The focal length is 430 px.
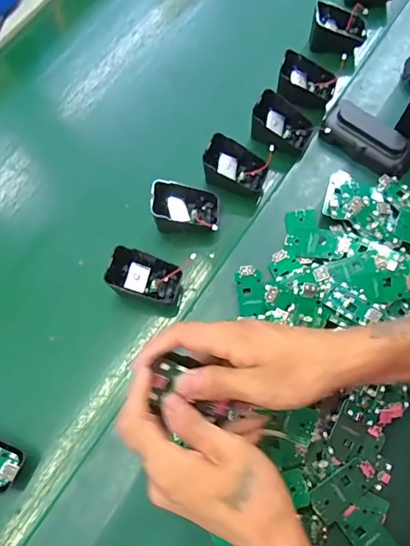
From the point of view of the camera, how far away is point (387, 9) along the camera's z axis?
2.095 feet

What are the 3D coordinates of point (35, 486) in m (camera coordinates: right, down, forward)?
(-0.150, 0.200, 0.369)

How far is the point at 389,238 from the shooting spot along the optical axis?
446 millimetres

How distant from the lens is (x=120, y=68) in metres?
0.61

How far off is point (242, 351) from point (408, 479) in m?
0.23

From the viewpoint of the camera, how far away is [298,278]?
0.42 meters

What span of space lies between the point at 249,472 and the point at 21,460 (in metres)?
0.23

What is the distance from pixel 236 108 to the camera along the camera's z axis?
2.165ft

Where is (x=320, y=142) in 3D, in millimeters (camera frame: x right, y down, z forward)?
(141, -137, 526)

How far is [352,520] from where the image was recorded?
0.33m

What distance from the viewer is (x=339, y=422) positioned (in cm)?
36.0

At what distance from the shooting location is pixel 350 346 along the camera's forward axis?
0.28 m

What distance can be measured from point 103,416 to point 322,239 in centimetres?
28.2

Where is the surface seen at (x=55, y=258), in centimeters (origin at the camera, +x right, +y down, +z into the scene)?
(-22.4, -0.2, 70.2)

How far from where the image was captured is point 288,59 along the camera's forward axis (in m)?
0.55

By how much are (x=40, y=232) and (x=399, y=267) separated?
50.5 centimetres
